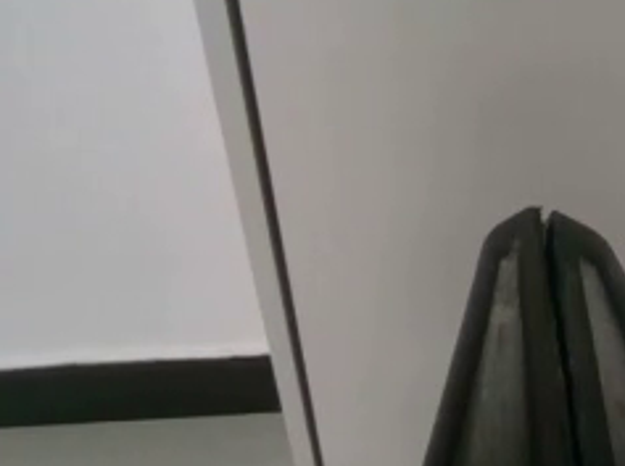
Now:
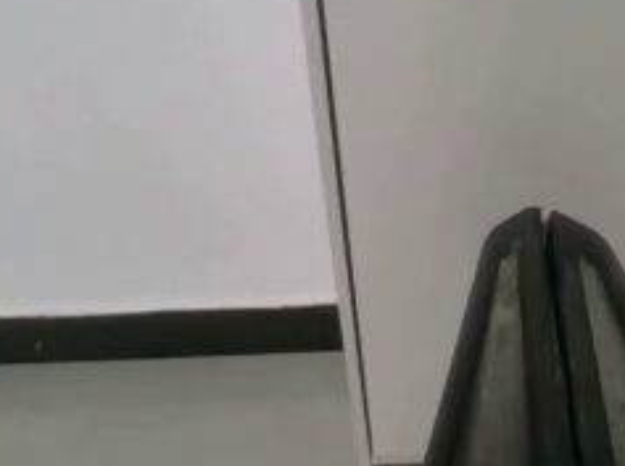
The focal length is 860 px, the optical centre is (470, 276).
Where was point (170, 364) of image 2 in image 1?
[85, 432]
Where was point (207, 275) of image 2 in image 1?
[127, 316]
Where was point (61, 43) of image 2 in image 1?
out of view
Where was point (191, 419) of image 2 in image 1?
out of view
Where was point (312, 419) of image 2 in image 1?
out of view
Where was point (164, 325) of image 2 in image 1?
[74, 382]
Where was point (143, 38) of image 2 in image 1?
out of view
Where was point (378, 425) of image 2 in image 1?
out of view
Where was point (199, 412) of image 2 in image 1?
out of view
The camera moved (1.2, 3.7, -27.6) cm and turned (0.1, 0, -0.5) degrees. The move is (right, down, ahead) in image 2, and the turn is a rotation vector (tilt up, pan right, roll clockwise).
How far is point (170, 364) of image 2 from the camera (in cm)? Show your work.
Match in image 1: (85, 432)
Lens distortion: small
Without the rotation = (85, 432) rotated by (-0.1, 0, 0.5) degrees = (84, 430)
Disparity in x = 84 − 170 = -86 px
Pixels from centre = 84 − 470 = -386 px
Depth = (focal length × move right − pixels from centre × move ahead) / disparity = (860 × 1.2 − (-386) × (-27.6)) / (-86) = (1032 − 10653.6) / (-86) = -9621.6 / (-86) = 111.9 cm
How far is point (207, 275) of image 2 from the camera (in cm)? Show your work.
Match in image 1: (127, 316)
Lens distortion: small
Without the rotation = (127, 316) rotated by (-0.1, 0, 0.5) degrees = (127, 315)
Disparity in x = 127 − 207 = -80 px
Pixels from centre = 127 − 470 = -343 px
Depth = (focal length × move right − pixels from centre × move ahead) / disparity = (860 × 1.2 − (-343) × (-27.6)) / (-80) = (1032 − 9466.8) / (-80) = -8434.8 / (-80) = 105.4 cm
